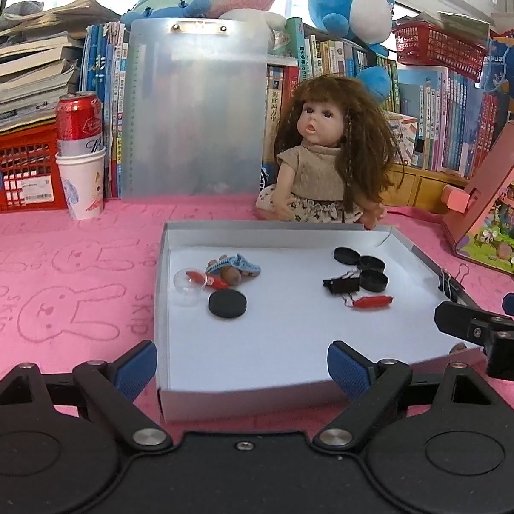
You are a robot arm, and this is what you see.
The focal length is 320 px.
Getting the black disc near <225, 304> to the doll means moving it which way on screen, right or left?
right

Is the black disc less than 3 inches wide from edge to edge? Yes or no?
Yes.

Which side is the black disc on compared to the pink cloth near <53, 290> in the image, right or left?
right

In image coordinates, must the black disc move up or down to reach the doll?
up

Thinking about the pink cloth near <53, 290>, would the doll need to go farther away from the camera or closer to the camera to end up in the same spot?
closer

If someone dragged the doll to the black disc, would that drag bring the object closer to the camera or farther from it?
closer

